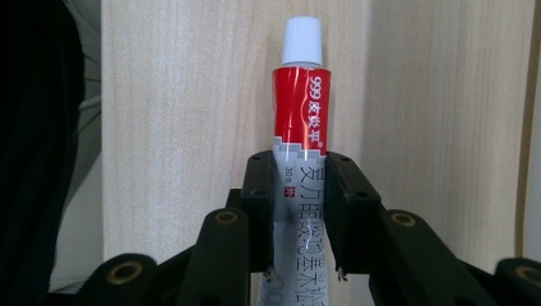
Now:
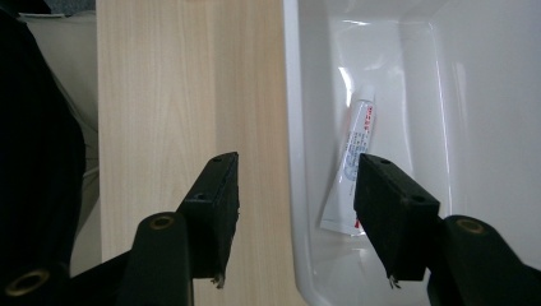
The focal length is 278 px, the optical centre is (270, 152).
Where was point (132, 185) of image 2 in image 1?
[172, 132]
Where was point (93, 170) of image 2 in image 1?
[96, 99]
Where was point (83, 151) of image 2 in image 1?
[79, 64]
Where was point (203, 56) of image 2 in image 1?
out of view
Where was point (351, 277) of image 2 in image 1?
out of view
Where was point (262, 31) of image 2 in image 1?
out of view
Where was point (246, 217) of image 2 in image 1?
hidden
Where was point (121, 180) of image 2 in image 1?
[150, 119]
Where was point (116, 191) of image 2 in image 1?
[138, 143]
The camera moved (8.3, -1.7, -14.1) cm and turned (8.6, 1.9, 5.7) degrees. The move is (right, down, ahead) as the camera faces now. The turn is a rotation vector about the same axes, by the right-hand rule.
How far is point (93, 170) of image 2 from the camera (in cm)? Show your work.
Match in image 1: (96, 99)
Lens distortion: small
Without the rotation = (96, 99) rotated by (-8.6, -1.9, -5.7) degrees = (83, 159)
Shift in y = 159 - 170 = -11 px
Pixels from centre = 159 - 152 = 7 px
Depth = (focal length × move down - pixels from centre × move ahead) / shift = (278 × (-1.7) - 7 × (-14.1)) / (-11) = (-472.6 - (-98.7)) / (-11) = -373.9 / (-11) = 34.0 cm
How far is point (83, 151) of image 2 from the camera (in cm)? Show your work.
Match in image 1: (79, 64)
Lens distortion: small
Without the rotation = (79, 64) rotated by (-8.6, -1.9, -5.7) degrees = (65, 126)
Shift in y = 126 - 151 = -25 px
Pixels from centre = 126 - 152 = -26 px
Depth = (focal length × move down - pixels from centre × move ahead) / shift = (278 × (-1.7) - (-26) × (-14.1)) / (-25) = (-472.6 - 366.6) / (-25) = -839.2 / (-25) = 33.6 cm
